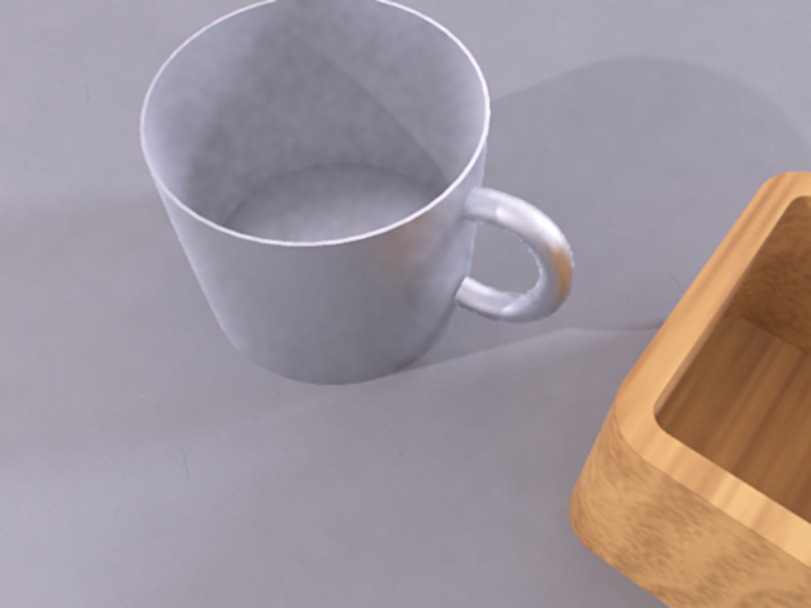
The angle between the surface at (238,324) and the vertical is 2°.
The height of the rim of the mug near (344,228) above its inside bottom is 7 centimetres.
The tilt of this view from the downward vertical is 32°.
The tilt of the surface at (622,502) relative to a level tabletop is 90°.
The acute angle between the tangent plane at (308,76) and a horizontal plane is 89°.
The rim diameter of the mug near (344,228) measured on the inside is 9 centimetres.
